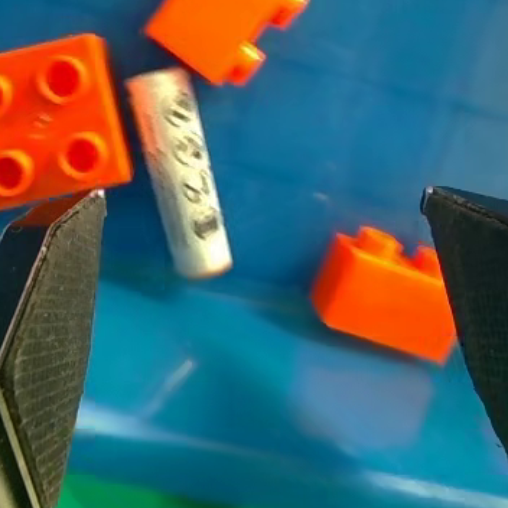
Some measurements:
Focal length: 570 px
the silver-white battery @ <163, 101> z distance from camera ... 13 cm
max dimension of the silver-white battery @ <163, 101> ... 5 cm
